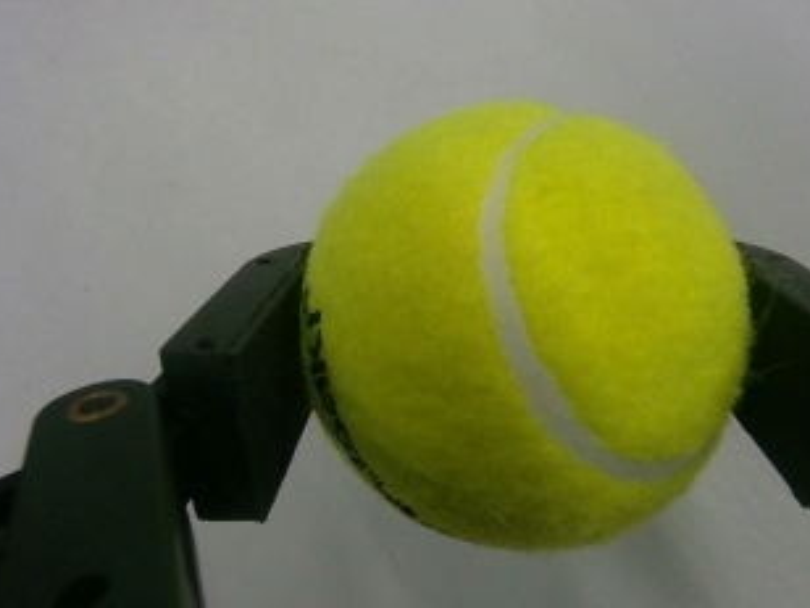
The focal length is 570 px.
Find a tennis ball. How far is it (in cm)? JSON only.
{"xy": [524, 296], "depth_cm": 6.4}
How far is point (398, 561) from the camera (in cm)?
14.2
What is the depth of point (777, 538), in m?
0.138
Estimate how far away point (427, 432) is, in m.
0.068
